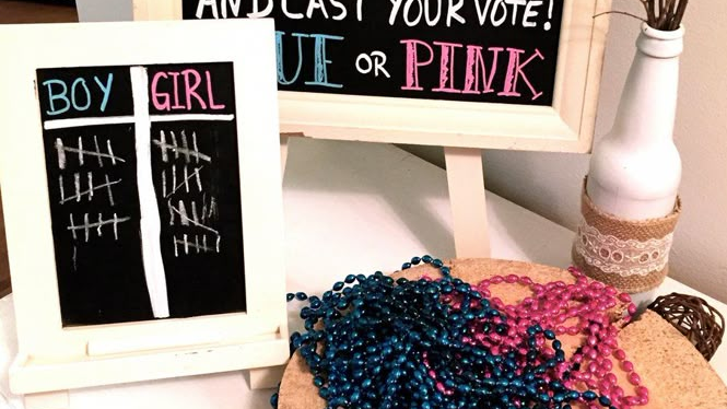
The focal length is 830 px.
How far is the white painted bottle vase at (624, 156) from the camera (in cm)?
74.9
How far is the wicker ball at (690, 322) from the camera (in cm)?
76.7
